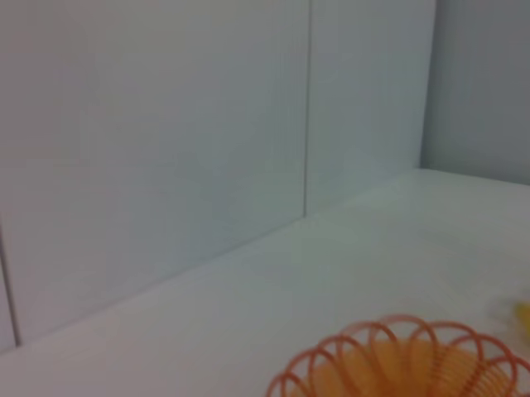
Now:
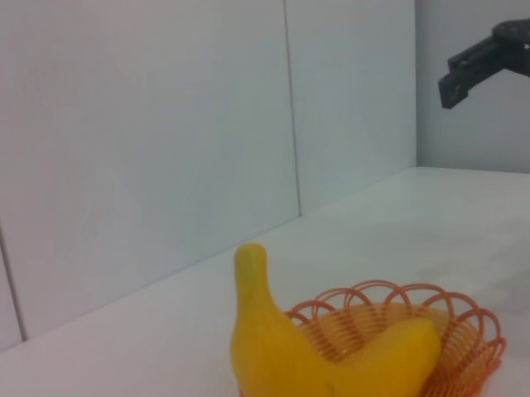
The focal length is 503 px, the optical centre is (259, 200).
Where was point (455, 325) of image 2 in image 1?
[483, 368]
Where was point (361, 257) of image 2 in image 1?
[371, 270]
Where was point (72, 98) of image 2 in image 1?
[83, 89]
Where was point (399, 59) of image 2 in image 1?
[414, 56]
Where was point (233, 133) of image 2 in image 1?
[246, 130]
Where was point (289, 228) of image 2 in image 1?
[293, 229]
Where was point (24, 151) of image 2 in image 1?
[28, 146]
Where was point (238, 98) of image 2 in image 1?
[254, 93]
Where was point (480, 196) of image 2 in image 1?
[487, 207]
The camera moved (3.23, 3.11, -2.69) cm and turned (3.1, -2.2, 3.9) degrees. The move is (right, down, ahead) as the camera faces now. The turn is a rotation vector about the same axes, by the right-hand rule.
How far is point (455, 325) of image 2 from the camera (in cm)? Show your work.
In image 1: (483, 368)
Lens distortion: small
Corrected for the turn = (483, 368) rotated by (-3.1, 2.2, -3.9) degrees = (524, 385)
Parallax in x = 524 - 455 = 69 px
Pixels from centre = 524 - 259 = 265 px
Depth = (focal length * move right - pixels from centre * move ahead) / parallax = (503 * 3.23 - 265 * (-2.69)) / 69 = (1624.69 - (-712.85)) / 69 = 2337.54 / 69 = 33.9 cm
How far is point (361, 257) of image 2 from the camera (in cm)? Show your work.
In image 1: (371, 270)
Lens distortion: small
Corrected for the turn = (371, 270) rotated by (-3.1, 2.2, -3.9) degrees = (398, 290)
Parallax in x = 398 - 361 = 37 px
Pixels from centre = 398 - 259 = 139 px
Depth = (focal length * move right - pixels from centre * move ahead) / parallax = (503 * 3.23 - 139 * (-2.69)) / 37 = (1624.69 - (-373.91)) / 37 = 1998.6 / 37 = 54.0 cm
